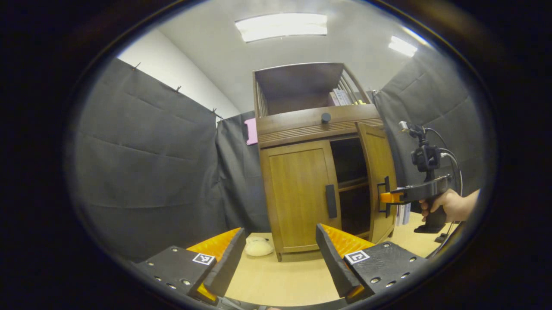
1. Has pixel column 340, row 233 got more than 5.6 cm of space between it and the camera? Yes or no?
Yes
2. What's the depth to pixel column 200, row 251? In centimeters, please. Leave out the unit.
7.2
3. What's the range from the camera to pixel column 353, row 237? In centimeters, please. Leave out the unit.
8.7
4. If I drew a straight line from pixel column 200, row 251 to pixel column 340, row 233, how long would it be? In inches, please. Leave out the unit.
4.8
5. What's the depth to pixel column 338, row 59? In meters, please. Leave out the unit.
0.555
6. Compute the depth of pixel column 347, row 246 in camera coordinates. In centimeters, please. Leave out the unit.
7.9
